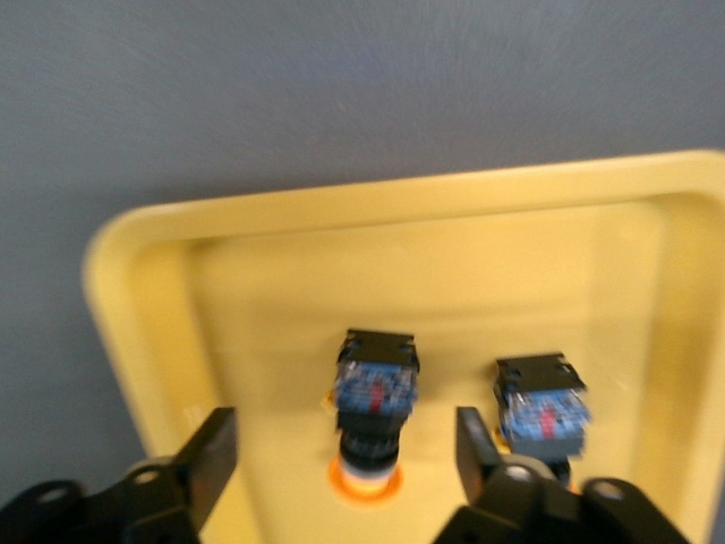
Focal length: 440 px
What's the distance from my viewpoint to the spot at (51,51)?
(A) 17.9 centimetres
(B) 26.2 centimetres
A
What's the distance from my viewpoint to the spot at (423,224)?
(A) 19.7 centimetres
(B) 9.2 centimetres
A
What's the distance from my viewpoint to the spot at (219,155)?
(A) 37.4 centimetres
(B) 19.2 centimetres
B
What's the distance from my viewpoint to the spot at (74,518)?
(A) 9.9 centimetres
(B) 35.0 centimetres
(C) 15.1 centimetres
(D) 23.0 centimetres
A
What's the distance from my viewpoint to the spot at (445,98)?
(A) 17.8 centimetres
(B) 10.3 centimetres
A
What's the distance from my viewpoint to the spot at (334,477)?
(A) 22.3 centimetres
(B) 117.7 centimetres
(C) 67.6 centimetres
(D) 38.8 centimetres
A
